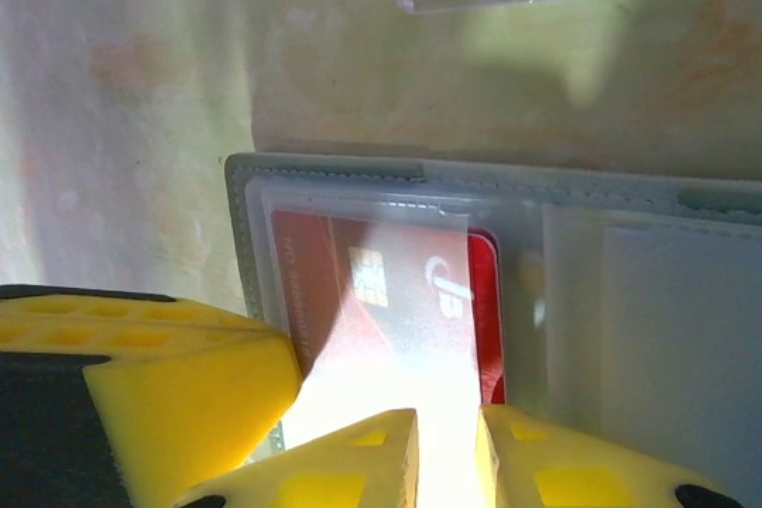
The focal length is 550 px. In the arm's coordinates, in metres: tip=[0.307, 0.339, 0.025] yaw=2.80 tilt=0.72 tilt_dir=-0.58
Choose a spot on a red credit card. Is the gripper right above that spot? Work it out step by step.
Red credit card: pixel (408, 289)
Going straight down, the gripper lands at: (465, 421)
Error right in the picture ≈ -0.011 m
Error up in the picture ≈ 0.023 m
Picture right, in the arm's axes = (cos(yaw), sin(yaw)) = (cos(2.80), sin(2.80)) = (-0.942, 0.335)
Picture up, in the arm's axes = (-sin(yaw), cos(yaw)) = (-0.335, -0.942)
Move = error right × picture right + error up × picture up = -0.011 × (-0.942, 0.335) + 0.023 × (-0.335, -0.942) = (0.003, -0.025) m
Target = tip + move = (0.307, 0.339) + (0.003, -0.025) = (0.310, 0.314) m
Length of the move = √(0.003² + (-0.025)²) = 0.025 m
Lined up (within 0.02 m)? 0.025 ≥ 0.02, so no
